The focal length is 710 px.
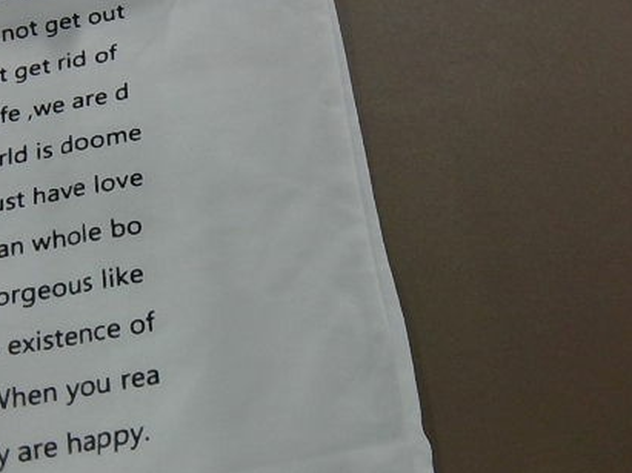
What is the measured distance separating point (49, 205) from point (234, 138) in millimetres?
91

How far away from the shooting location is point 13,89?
340 millimetres

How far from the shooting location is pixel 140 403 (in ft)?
0.992

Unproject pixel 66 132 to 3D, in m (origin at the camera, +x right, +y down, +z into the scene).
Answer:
(-0.119, -0.050, 0.333)

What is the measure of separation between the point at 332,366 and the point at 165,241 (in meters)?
0.093

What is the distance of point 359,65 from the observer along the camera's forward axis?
0.333 meters

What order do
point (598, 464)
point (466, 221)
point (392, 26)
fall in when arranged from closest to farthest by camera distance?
point (598, 464)
point (466, 221)
point (392, 26)

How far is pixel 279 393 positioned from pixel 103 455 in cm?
7.8

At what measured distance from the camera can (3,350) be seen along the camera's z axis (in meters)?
0.310

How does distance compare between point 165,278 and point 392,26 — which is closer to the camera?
point 165,278

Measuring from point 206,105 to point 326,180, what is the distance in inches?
2.70

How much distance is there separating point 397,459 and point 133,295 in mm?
132

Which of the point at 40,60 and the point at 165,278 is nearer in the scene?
the point at 165,278

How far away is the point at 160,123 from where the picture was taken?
0.331 metres

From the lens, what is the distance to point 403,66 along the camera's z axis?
0.331 m

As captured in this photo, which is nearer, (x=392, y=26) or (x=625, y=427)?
(x=625, y=427)

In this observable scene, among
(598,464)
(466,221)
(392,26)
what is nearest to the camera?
(598,464)

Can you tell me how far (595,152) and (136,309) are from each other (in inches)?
8.36

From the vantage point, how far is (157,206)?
1.056 ft

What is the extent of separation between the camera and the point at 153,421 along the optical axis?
0.300 metres

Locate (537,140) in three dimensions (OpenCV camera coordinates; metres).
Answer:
(0.098, -0.043, 0.318)

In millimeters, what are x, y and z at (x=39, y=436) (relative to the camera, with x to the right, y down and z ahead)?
(-118, 85, 301)

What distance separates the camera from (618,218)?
1.009ft
